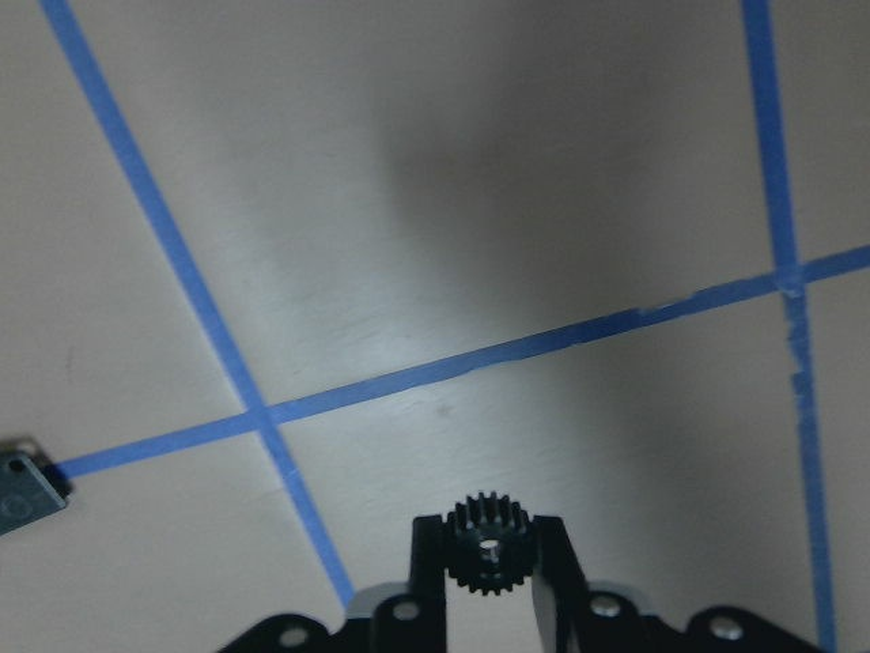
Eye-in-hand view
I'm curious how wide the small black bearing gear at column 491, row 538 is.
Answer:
Maybe 20 mm.
